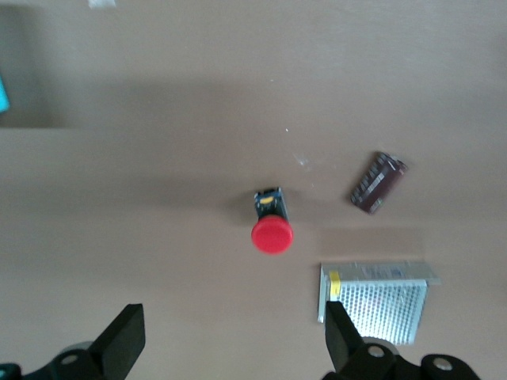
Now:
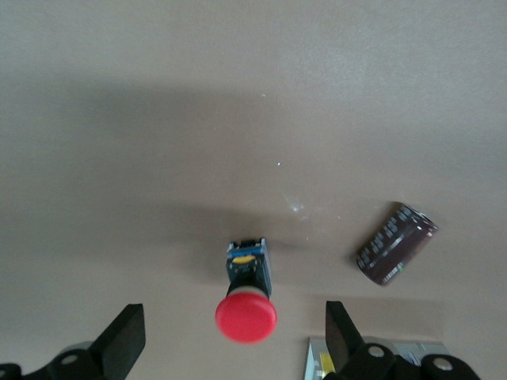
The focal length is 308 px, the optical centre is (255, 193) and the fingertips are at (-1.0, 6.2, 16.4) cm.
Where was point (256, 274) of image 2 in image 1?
[276, 209]
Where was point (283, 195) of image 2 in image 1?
[292, 154]
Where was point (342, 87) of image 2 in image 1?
[328, 69]
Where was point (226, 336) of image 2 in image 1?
[259, 249]
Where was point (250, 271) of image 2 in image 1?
[272, 208]
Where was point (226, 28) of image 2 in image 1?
[241, 34]
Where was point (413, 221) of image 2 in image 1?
[389, 164]
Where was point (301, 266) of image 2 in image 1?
[309, 206]
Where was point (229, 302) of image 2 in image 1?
[259, 226]
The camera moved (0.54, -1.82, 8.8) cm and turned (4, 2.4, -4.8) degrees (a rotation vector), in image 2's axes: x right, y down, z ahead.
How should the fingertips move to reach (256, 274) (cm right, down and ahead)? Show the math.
In image 1: (276, 209)
Lens distortion: small
Corrected for the turn = (276, 209) rotated by (-4, -2.4, 4.8) degrees = (261, 232)
Disparity in y = 232 − 274 = -42 px
Pixels from centre = 232 − 193 = 39 px
Depth = (focal length × move down − pixels from centre × move ahead) / disparity = (308 × (-1.82) − 39 × 8.8) / (-42) = (-560.56 − 343.2) / (-42) = -903.76 / (-42) = 21.5 cm
Right of the camera = (x − centre x) × depth / focal length = (256 − 255) × 21.5 / 308 = 0.1 cm
Down from the camera = (y − centre y) × depth / focal length = (274 − 193) × 21.5 / 308 = 5.7 cm
From the fingertips = (right, down, depth) − fingertips = (0.1, 5.7, 21.5) − (-1.0, 6.2, 16.4) = (1.1, -0.5, 5.1) cm
Would closing now pinch that exact spot? no
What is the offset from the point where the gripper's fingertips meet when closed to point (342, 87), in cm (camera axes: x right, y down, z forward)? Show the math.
In image 1: (328, 69)
Lens distortion: small
Corrected for the turn = (328, 69) rotated by (-4, -2.4, 4.8) degrees = (322, 100)
Disparity in x = 322 − 342 = -20 px
Pixels from centre = 322 − 255 = 67 px
Depth = (focal length × move right − pixels from centre × move ahead) / disparity = (308 × 0.54 − 67 × 8.8) / (-20) = (166.32 − 589.6) / (-20) = -423.28 / (-20) = 21.2 cm
Right of the camera = (x − centre x) × depth / focal length = (342 − 255) × 21.2 / 308 = 6.0 cm
Down from the camera = (y − centre y) × depth / focal length = (87 − 193) × 21.2 / 308 = -7.3 cm
From the fingertips = (right, down, depth) − fingertips = (6.0, -7.3, 21.2) − (-1.0, 6.2, 16.4) = (7.0, -13.5, 4.8) cm
Would closing now pinch that exact spot? no
